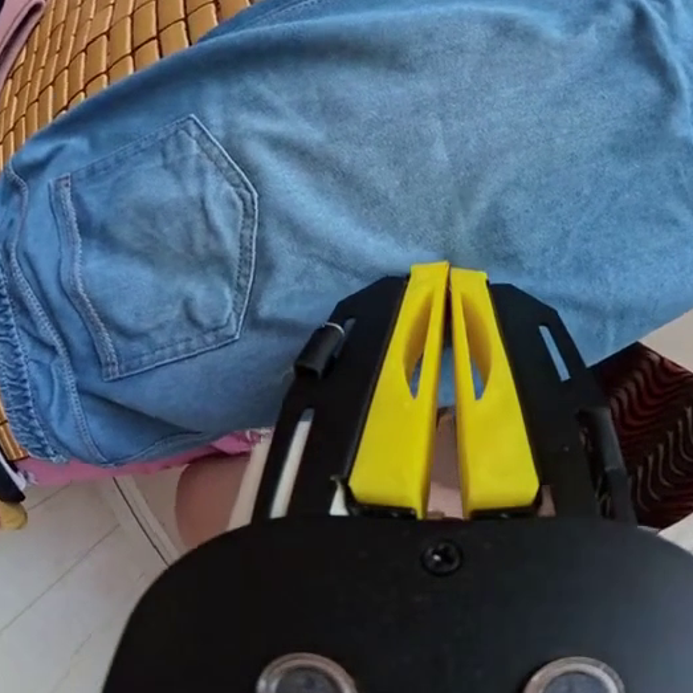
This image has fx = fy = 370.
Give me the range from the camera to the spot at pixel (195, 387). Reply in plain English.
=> The camera sees the spot at pixel (195, 387) at a depth of 0.232 meters.
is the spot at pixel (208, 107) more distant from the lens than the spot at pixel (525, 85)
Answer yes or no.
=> yes
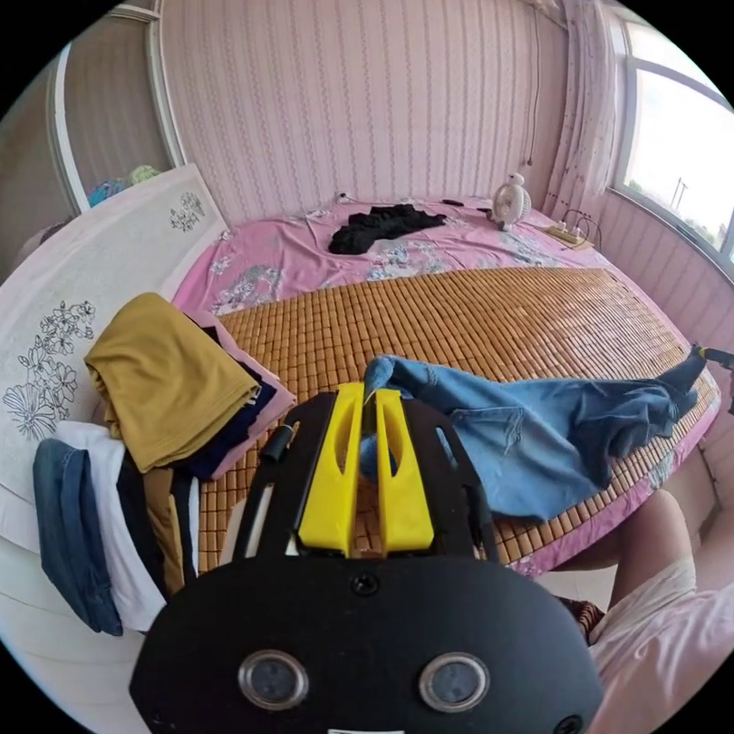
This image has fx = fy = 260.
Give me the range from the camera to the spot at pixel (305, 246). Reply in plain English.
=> The camera sees the spot at pixel (305, 246) at a depth of 1.264 meters.
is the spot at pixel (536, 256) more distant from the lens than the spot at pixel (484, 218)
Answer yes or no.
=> no
